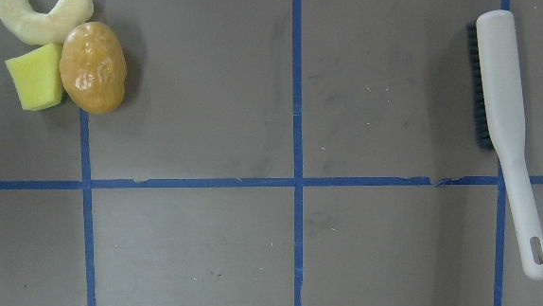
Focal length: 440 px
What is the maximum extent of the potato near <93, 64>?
9.3 centimetres
